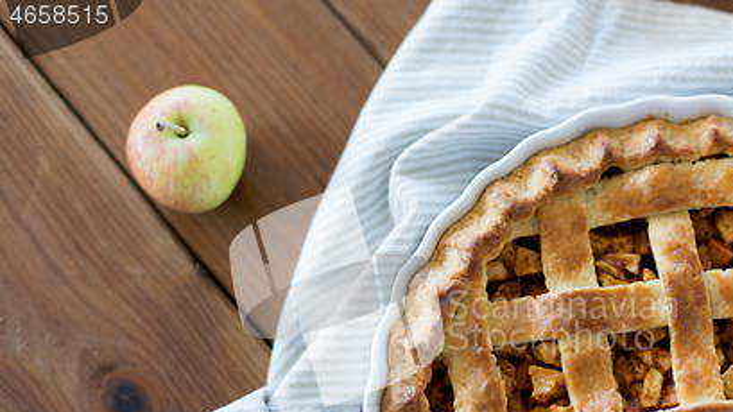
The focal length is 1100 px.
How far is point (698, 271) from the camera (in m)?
0.53
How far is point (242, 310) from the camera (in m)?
0.64
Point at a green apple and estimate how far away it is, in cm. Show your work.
Location: (189, 147)
Edge pixels: (187, 210), (190, 85)
Size in the image = √((190 - 187)² + (210 - 85)²) = 125 px
Real size ≈ 6.9 cm
Distance = focal length · real size / size in the image = 1100 · 6.9 / 125 = 60.7 cm
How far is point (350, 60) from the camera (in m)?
0.65
